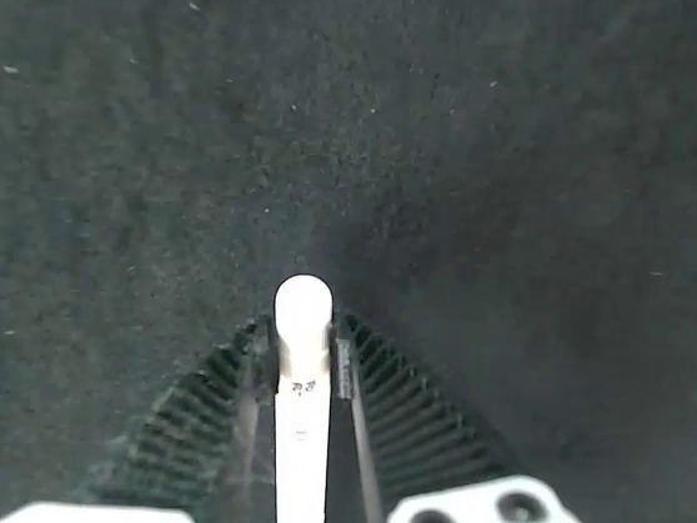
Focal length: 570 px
### how far the white pen at pixel (302, 377) from point (606, 451)
(1) 24 millimetres
(2) 97 millimetres
(3) 48 millimetres
(2)

### What is the true 3D distance from point (35, 301) to point (665, 174)?
(1) 430 millimetres
(2) 154 millimetres
(3) 257 millimetres
(4) 92 millimetres
(2)

### Tell me the distance from the camera to point (35, 301).
(1) 137 millimetres
(2) 18 millimetres
(3) 69 millimetres
(4) 35 millimetres
(1)

### Find the depth of the white pen at pixel (302, 377).
(1) 58 millimetres
(2) 195 millimetres
(3) 130 millimetres
(4) 87 millimetres
(3)

### From where the camera stands, is point (665, 174) or point (606, 451) closer?
(1) point (606, 451)
(2) point (665, 174)
(2)

### From this vantage point, how far off is point (63, 152)?
(1) 125 millimetres
(2) 62 millimetres
(1)

### How far off is point (267, 114) from whoever took this picture?
(1) 125 millimetres
(2) 196 millimetres
(3) 309 millimetres
(4) 486 millimetres
(1)

